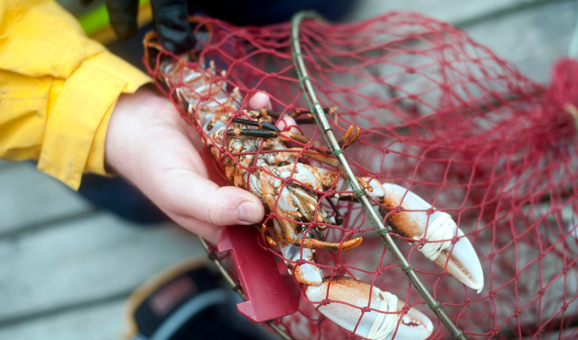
distance from camera to the red plastic tool: 0.362 m
